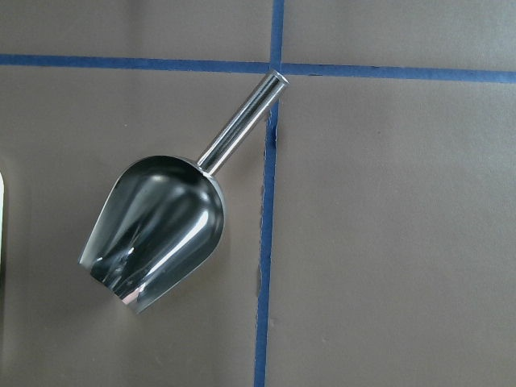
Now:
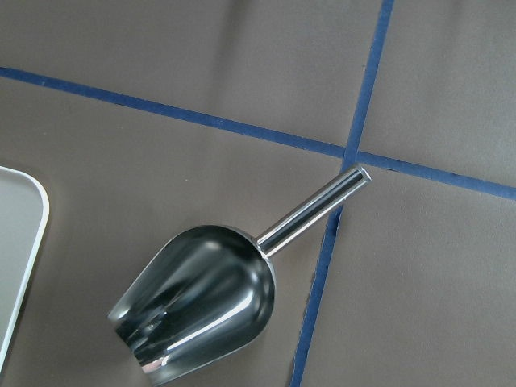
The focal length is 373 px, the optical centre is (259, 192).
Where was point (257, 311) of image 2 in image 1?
[213, 226]
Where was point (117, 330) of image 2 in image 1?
[92, 273]
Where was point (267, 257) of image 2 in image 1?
[209, 175]
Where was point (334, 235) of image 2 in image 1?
[274, 148]
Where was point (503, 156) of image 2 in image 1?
[417, 40]
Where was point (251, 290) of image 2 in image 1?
[205, 209]
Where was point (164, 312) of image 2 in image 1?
[130, 247]
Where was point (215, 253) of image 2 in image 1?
[163, 184]
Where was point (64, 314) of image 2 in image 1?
[43, 272]
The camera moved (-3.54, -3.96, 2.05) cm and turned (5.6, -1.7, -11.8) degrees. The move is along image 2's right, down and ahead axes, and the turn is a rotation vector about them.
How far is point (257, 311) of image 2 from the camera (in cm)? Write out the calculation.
In image 1: (213, 226)
Lens distortion: small
Without the rotation = (213, 226) rotated by (-5.6, 1.7, 11.8) degrees = (214, 254)
Disparity in y = 254 - 311 = -57 px
Pixels from centre = 254 - 192 = 62 px
Depth = (focal length * move down - pixels from centre * move ahead) / disparity = (373 * (-3.96) - 62 * 2.05) / (-57) = (-1477.08 - 127.1) / (-57) = -1604.18 / (-57) = 28.1 cm
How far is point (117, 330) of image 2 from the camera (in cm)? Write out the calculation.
In image 1: (92, 273)
Lens distortion: small
Without the rotation = (92, 273) rotated by (-5.6, 1.7, 11.8) degrees = (85, 275)
Disparity in y = 275 - 330 = -55 px
Pixels from centre = 275 - 192 = 83 px
Depth = (focal length * move down - pixels from centre * move ahead) / disparity = (373 * (-3.96) - 83 * 2.05) / (-55) = (-1477.08 - 170.15) / (-55) = -1647.23 / (-55) = 29.9 cm
